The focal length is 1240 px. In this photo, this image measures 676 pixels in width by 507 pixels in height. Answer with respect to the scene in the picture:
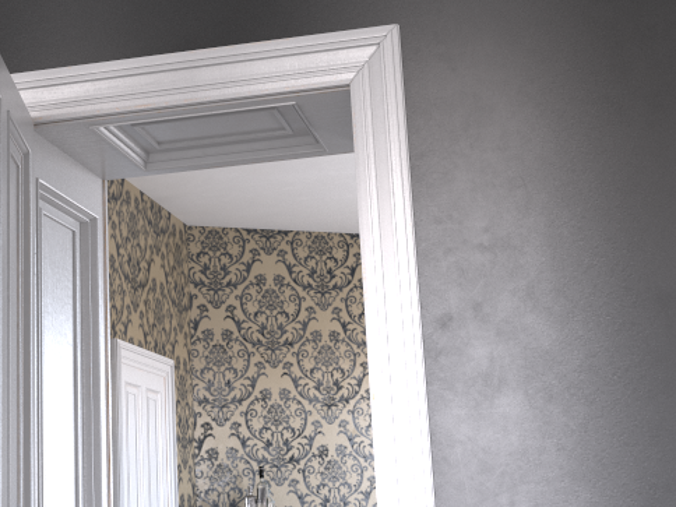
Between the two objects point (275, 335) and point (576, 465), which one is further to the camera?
point (275, 335)

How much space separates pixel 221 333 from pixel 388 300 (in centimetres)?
810

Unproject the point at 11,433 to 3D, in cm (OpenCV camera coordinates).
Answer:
(-91, 50, 345)

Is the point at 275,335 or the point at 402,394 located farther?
the point at 275,335

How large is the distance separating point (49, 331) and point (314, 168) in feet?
20.0

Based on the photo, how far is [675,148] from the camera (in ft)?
11.7

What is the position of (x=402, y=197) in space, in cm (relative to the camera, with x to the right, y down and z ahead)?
(19, -16, 365)

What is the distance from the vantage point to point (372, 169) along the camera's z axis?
146 inches

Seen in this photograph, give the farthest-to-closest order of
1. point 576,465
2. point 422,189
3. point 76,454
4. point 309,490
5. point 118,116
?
point 309,490
point 76,454
point 118,116
point 422,189
point 576,465

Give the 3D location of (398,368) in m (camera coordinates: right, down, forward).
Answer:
(0.17, 0.33, 3.57)

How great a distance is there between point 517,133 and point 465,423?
86cm

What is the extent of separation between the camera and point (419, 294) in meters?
3.61

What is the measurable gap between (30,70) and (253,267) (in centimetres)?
792

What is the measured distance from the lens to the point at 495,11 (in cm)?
374

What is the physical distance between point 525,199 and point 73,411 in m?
1.74

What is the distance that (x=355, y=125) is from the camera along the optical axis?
3.75 m

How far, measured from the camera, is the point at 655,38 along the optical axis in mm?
3636

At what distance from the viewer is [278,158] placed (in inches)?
177

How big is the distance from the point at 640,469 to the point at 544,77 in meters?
1.17

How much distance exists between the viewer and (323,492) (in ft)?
38.3

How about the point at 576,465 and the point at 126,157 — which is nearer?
the point at 576,465

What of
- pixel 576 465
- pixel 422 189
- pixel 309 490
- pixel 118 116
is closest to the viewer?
pixel 576 465

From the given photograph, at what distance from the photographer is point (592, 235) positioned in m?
3.55
